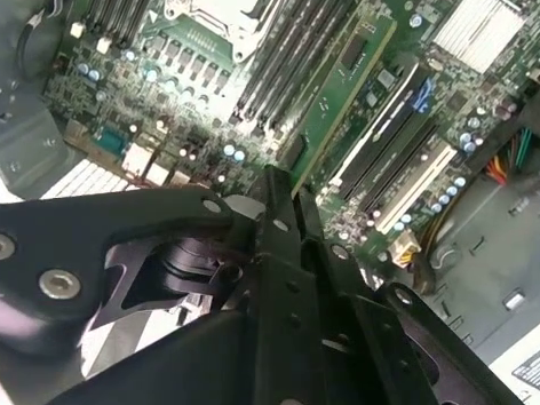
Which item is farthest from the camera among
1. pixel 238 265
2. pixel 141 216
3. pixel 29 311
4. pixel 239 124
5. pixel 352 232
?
pixel 352 232

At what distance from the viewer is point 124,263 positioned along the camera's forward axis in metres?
0.092

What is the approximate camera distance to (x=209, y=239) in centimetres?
11.0

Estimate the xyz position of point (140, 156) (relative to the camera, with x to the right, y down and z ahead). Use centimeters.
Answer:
(-9.8, -3.5, 34.0)

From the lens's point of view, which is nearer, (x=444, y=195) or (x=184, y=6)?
(x=184, y=6)

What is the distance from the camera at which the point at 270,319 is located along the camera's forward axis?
0.262 ft

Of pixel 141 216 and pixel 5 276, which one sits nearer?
pixel 5 276

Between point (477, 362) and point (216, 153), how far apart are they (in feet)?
0.943

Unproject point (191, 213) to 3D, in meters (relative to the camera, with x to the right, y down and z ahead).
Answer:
(-0.018, 0.003, 0.106)

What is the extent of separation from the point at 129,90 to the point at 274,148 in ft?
0.394

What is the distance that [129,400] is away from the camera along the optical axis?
2.39 inches

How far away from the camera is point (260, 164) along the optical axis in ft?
1.216

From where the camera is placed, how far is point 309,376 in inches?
2.80

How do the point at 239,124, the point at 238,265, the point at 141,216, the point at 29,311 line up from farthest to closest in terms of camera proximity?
the point at 239,124 > the point at 238,265 > the point at 141,216 > the point at 29,311

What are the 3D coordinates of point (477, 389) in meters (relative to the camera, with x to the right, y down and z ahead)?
(0.045, 0.040, 0.097)

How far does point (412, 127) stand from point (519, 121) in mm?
72

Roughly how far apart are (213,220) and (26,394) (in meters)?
0.056

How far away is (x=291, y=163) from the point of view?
0.169 meters

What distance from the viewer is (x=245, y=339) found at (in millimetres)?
80

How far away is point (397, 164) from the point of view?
1.185 ft

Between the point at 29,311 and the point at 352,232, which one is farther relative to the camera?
the point at 352,232

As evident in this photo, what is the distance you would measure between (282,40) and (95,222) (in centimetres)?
27.1

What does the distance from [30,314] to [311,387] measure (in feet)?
0.143
